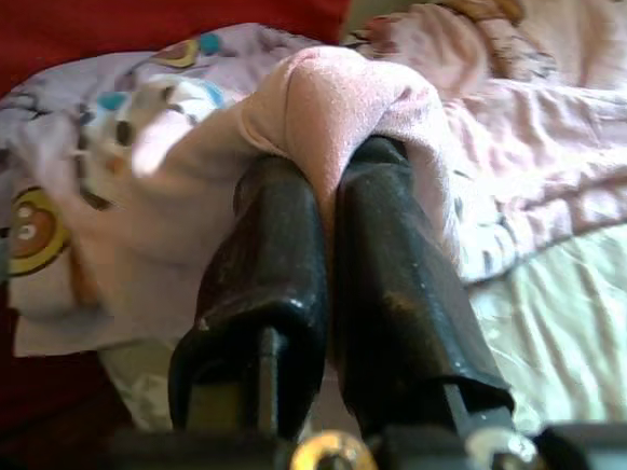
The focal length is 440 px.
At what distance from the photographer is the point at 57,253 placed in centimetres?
35.3

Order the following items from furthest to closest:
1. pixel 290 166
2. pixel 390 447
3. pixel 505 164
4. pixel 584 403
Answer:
1. pixel 505 164
2. pixel 584 403
3. pixel 290 166
4. pixel 390 447

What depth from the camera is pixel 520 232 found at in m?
0.433

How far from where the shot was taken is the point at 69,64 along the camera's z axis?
0.474 metres

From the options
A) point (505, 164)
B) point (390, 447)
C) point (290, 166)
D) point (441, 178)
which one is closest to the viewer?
point (390, 447)

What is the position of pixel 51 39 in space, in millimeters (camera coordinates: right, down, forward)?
(-279, -208, 443)

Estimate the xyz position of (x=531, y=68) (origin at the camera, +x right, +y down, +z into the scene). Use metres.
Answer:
(0.304, -0.233, 0.599)

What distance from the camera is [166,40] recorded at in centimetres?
55.0

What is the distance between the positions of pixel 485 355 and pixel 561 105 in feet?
1.763

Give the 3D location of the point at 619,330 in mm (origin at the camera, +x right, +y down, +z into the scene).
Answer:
(282, 88, 403)

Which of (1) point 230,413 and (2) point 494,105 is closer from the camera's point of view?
(1) point 230,413

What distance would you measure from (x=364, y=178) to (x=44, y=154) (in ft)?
1.237

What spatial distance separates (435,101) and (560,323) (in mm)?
384

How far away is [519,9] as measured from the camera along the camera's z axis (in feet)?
2.475

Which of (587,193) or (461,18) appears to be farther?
(461,18)

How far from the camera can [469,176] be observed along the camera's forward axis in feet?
1.509

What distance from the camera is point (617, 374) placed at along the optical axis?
0.378 m

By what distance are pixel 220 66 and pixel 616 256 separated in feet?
1.639

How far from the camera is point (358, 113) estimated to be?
77mm

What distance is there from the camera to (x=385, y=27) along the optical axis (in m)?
0.720

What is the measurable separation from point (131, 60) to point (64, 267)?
0.931ft
